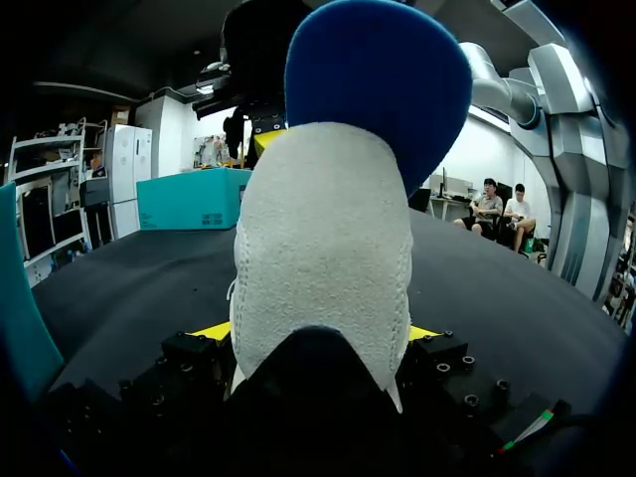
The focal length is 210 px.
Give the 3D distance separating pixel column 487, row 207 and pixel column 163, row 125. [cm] around 497.1 cm
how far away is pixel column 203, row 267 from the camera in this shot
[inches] around 9.7 in
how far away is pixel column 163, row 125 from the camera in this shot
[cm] around 232.4 cm
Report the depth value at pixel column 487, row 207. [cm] around 207.5 cm
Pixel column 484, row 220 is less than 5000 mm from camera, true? yes
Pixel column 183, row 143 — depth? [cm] around 291.0 cm
